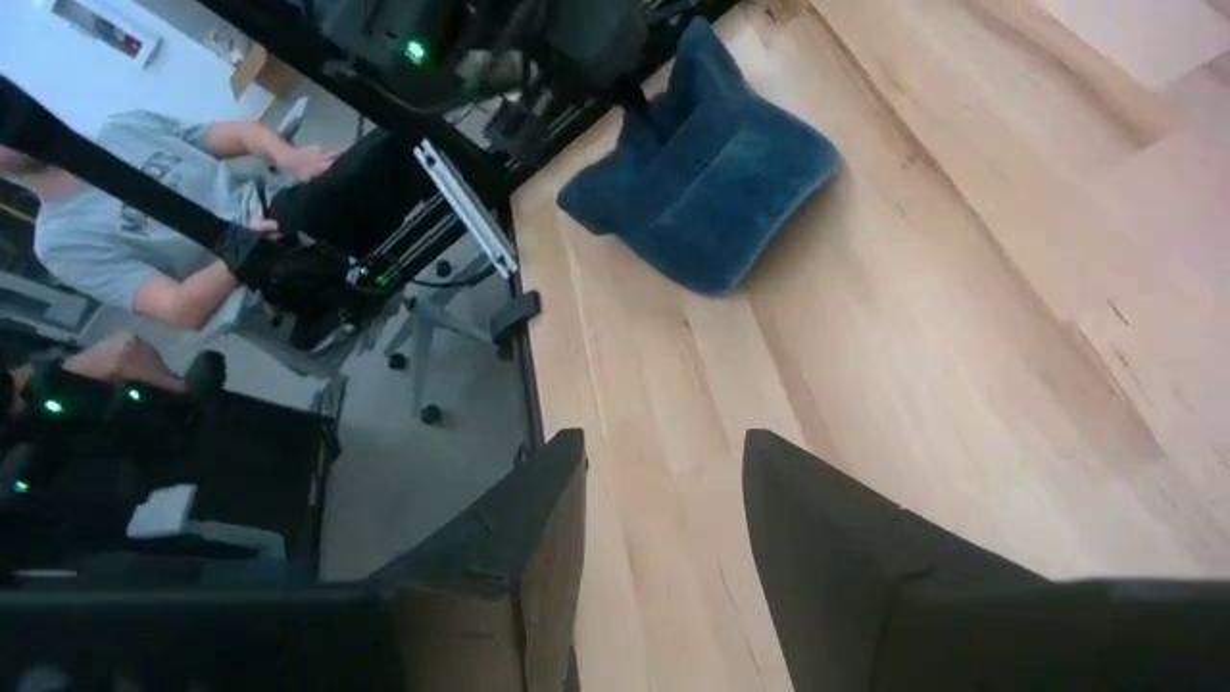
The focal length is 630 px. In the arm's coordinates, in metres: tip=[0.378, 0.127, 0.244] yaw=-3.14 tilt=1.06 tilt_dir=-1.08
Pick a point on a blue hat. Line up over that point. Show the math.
Blue hat: at (712, 173)
Spot straight below the gripper: (994, 612)
Offset right in the picture ~ -0.090 m
Offset up in the picture ~ 0.286 m
Picture right, in the arm's axes = (cos(yaw), sin(yaw)) = (cos(-3.14), sin(-3.14)) = (-1.000, -0.002)
Picture up, in the arm's axes = (-sin(yaw), cos(yaw)) = (0.002, -1.000)
Move = offset right * picture right + offset up * picture up = -0.090 * (-1.000, -0.002) + 0.286 * (0.002, -1.000) = (0.091, -0.286) m
Target = tip + move = (0.378, 0.127) + (0.091, -0.286) = (0.469, -0.159) m
Distance to move = sqrt(0.091**2 + (-0.286)**2) = 0.300 m
Lined up already (within 0.02 m)? 0.300 >= 0.02, so no
